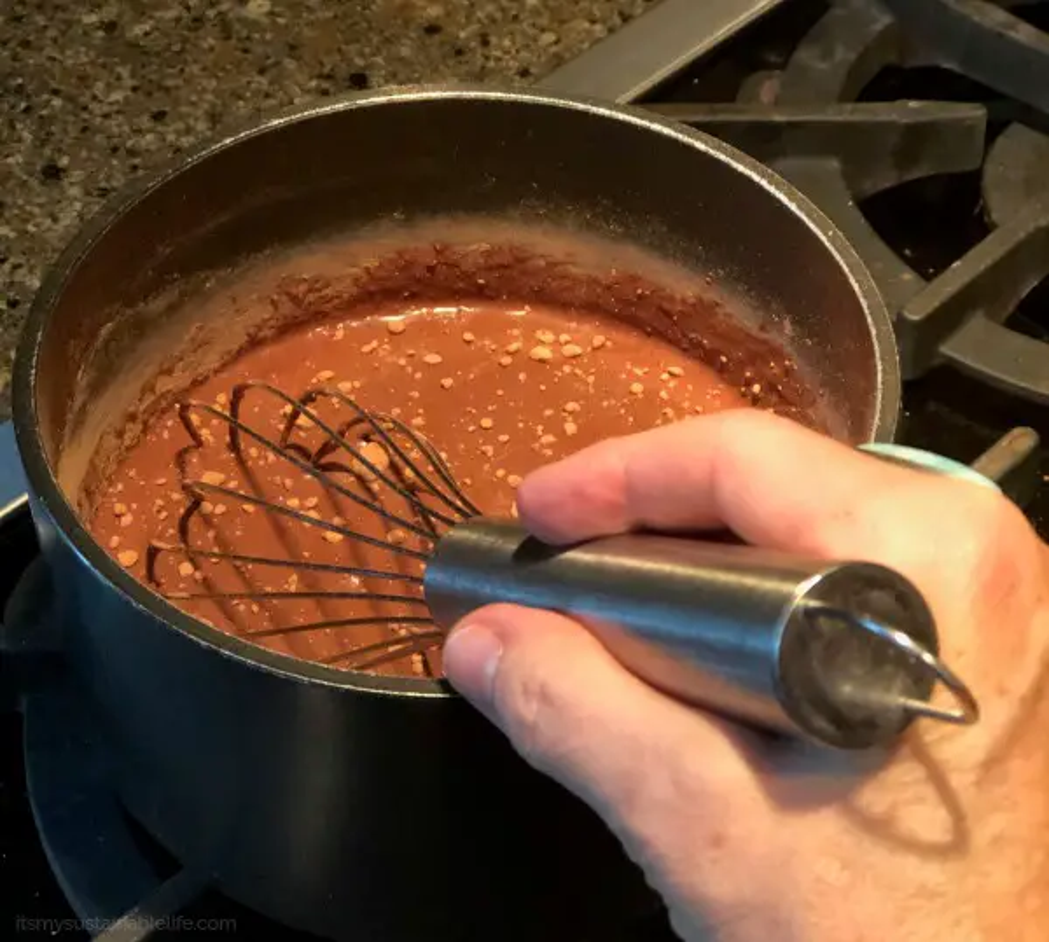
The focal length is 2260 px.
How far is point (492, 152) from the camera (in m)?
0.799
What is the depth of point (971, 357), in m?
0.786
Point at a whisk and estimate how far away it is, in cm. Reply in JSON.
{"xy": [609, 584], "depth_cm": 54.0}
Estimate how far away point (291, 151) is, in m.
0.767
